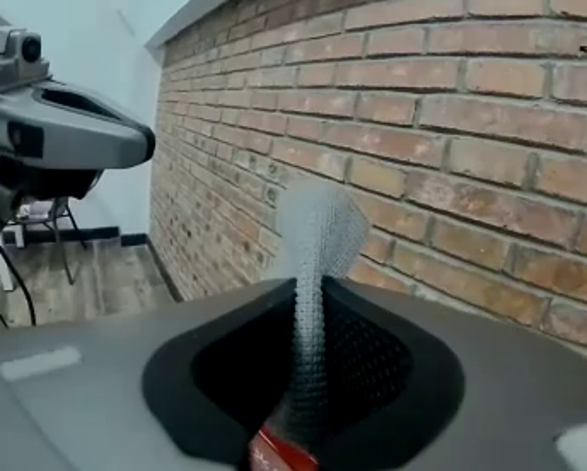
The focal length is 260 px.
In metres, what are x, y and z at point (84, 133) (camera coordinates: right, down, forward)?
(-0.119, -0.048, 0.115)

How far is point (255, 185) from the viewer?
69.4cm

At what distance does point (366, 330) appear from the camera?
0.08 m

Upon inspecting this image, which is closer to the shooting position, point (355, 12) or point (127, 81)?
point (355, 12)

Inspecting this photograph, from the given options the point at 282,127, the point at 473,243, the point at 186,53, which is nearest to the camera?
the point at 473,243

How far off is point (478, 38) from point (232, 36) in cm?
78.2

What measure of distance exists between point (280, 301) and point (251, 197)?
63.8 cm

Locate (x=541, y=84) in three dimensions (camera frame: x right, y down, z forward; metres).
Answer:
(0.312, -0.163, 0.196)

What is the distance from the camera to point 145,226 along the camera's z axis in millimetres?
1877

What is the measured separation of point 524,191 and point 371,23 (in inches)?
15.07

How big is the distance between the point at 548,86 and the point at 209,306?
0.41m

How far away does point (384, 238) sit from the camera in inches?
16.83

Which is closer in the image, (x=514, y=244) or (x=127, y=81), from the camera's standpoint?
(x=514, y=244)

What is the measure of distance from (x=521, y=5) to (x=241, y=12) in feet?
2.68

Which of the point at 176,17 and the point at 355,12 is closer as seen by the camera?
the point at 355,12

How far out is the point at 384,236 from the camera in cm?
42.7

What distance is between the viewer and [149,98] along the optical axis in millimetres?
1494

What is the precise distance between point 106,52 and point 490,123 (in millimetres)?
2078

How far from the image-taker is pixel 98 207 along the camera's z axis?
166.5 cm

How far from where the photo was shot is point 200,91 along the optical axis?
3.028 feet

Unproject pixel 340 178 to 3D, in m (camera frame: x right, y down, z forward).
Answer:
(0.089, -0.106, 0.471)

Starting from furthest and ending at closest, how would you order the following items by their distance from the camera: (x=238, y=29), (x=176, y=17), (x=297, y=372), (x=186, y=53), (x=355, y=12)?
(x=186, y=53), (x=176, y=17), (x=238, y=29), (x=355, y=12), (x=297, y=372)

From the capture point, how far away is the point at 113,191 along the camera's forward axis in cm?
166.8
